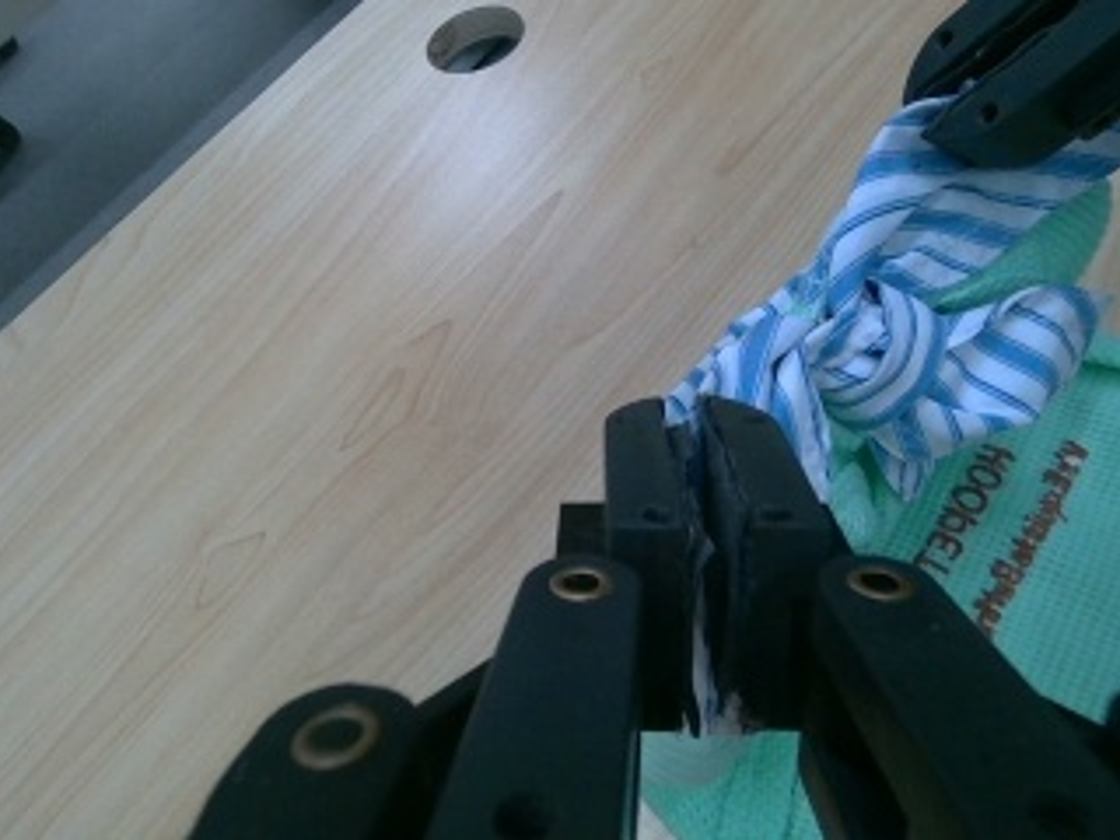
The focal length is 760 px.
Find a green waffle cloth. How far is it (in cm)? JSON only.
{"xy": [1114, 533], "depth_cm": 19.5}
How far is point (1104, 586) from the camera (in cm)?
19.2
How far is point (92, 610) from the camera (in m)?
0.256
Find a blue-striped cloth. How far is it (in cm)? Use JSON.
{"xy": [845, 355], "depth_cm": 13.3}
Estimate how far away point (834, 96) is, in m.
0.301
